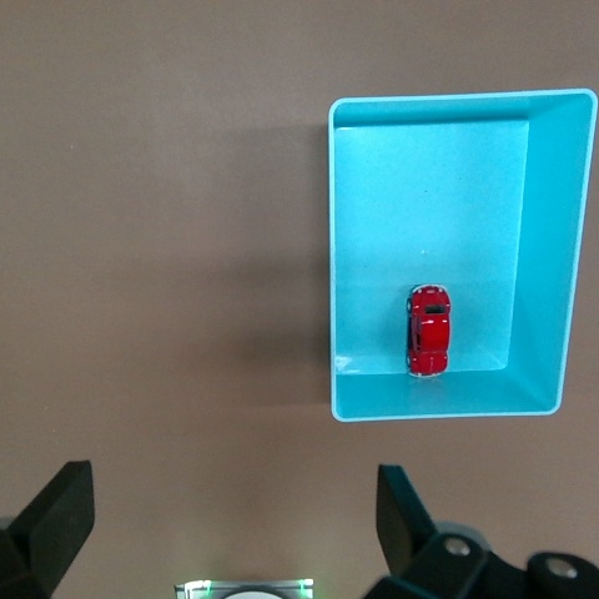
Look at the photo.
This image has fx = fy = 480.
the toy at pixel [427, 305] real-world length = 4 inches.
the toy at pixel [427, 305]–the blue box at pixel [458, 192] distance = 5 inches.
